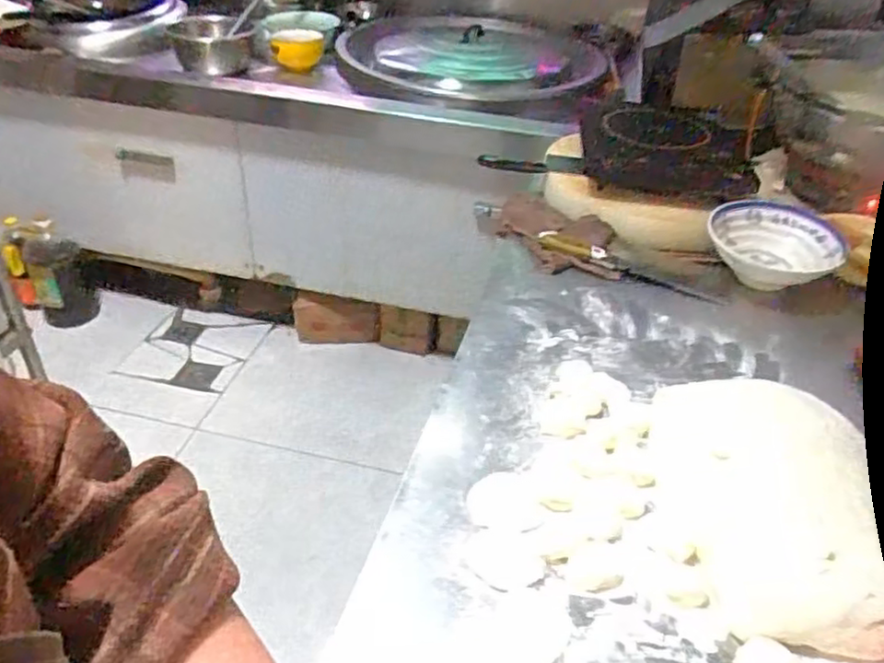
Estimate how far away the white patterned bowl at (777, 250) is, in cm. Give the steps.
Opposite edges: (712, 245), (845, 245)
True span ≈ 21.1 cm
Span in the image = 845 - 712 = 133 px
Focal length ≈ 690 px
Distance from the camera = focal length × true span / span in the image = 690 × 21.1 / 133 = 109.5 cm
